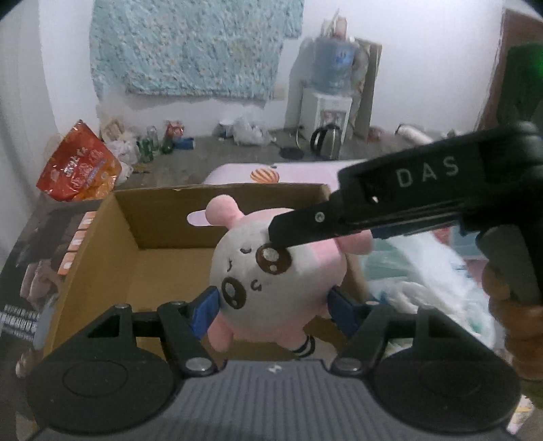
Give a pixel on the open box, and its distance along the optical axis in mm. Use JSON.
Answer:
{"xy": [102, 244], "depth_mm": 242}

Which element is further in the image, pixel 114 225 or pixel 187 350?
pixel 114 225

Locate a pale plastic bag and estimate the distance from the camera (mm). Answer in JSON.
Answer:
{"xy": [424, 282], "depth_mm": 224}

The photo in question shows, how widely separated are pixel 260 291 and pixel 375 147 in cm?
182.2

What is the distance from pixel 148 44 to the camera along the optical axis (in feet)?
3.434

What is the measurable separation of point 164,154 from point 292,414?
1626mm

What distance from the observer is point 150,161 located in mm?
1362

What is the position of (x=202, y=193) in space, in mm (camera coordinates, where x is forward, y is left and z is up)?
(308, 93, 47)

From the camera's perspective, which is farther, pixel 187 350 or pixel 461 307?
pixel 461 307

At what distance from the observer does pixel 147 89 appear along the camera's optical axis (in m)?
1.236

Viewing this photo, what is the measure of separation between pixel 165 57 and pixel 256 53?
21.76 inches

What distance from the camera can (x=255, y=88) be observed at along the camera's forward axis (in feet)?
4.749

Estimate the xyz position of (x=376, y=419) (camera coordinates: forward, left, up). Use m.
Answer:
(0.040, -0.021, -0.039)

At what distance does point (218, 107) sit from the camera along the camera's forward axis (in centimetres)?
148.9

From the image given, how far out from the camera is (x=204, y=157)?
140.3cm

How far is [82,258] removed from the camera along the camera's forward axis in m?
0.199

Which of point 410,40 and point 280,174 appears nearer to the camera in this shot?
point 280,174

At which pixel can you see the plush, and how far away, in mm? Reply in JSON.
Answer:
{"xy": [272, 282], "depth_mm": 128}

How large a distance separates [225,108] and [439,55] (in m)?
1.768

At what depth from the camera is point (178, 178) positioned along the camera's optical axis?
4.108ft
